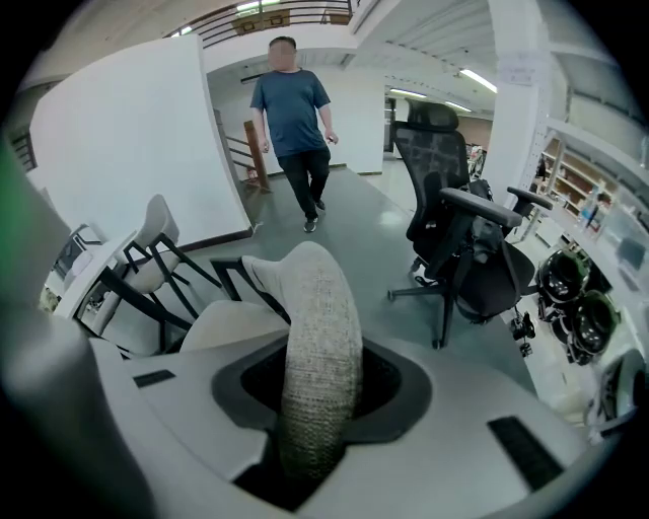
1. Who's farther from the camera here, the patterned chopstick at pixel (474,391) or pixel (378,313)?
not in frame
2. How much distance separates the camera from the person? (Unit: cm) Number only.
91.3
3. how far is it pixel (286,158) to pixel (236,238)
(Unit: cm) Number only.
100.3
4. Locate an office chair and estimate the distance from the camera (cm).
(462,223), 33.1 cm
